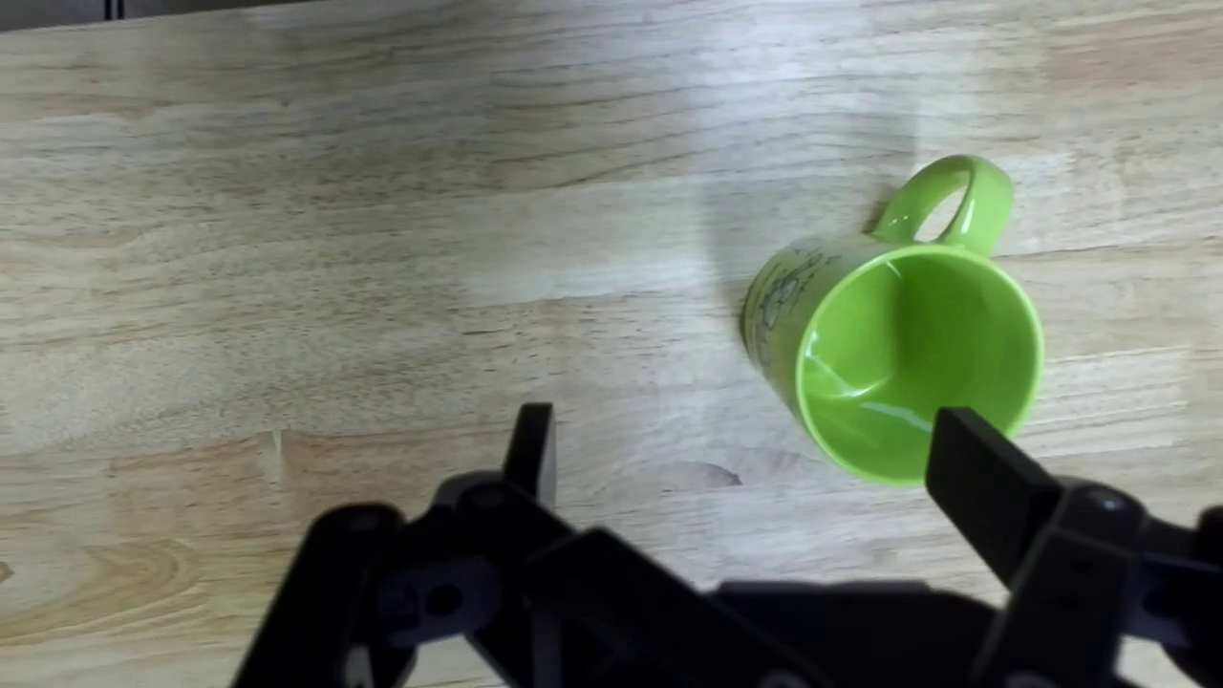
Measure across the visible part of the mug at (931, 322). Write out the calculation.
Real span ≈ 8.4 cm
Edge pixels: (787, 405), (1010, 277)
Span in pixels = √((1010 - 787)² + (405 - 277)²) = 257 px
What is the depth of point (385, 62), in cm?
30.5
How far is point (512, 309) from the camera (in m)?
0.330
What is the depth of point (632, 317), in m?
0.331
